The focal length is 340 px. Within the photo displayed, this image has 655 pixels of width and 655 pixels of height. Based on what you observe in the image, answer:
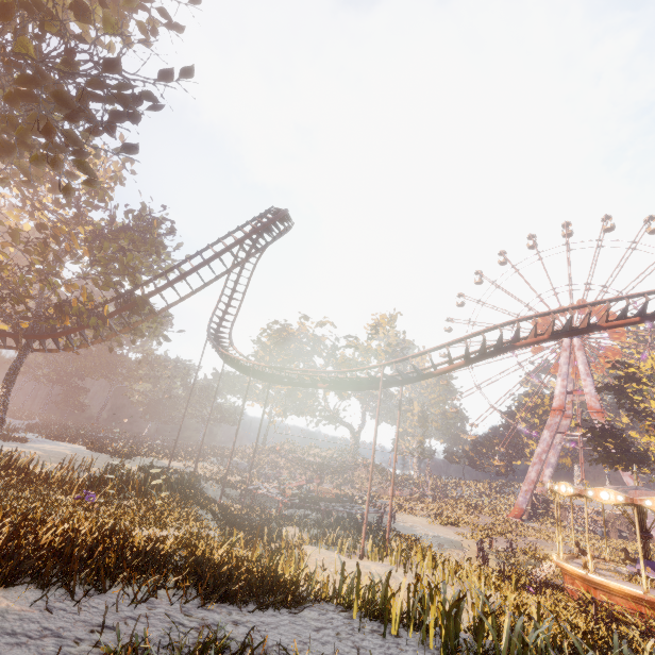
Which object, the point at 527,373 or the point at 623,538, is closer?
the point at 623,538

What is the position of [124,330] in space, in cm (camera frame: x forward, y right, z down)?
(2239, -1330, 18)

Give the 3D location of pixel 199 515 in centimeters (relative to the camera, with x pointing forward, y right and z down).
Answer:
(1614, -607, 890)

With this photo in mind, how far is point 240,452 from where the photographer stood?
64295 mm

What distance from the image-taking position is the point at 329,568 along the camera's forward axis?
14020 millimetres

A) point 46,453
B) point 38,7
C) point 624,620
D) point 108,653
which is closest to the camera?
point 108,653

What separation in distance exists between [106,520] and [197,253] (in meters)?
16.7

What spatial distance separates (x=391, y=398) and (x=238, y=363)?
4441 cm

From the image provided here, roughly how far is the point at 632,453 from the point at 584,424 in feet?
161

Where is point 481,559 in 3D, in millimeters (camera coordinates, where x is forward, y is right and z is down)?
(20902, 9457, 14303)

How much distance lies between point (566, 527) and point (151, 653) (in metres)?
54.8

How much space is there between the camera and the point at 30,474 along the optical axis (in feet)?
50.8

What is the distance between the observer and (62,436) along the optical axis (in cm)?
3887

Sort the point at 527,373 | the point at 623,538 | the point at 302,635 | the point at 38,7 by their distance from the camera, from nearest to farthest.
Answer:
the point at 302,635
the point at 38,7
the point at 623,538
the point at 527,373

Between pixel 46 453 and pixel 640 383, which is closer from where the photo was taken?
pixel 46 453

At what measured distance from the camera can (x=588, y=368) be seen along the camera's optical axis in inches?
1910

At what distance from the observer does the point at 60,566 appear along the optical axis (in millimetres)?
5235

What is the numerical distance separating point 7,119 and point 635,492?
2669 cm

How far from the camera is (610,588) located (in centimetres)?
1476

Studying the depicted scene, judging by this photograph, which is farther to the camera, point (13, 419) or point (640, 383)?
point (13, 419)

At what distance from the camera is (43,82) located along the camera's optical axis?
6.24 m

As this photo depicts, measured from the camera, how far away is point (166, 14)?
1051cm

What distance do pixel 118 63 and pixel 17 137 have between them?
9.33ft
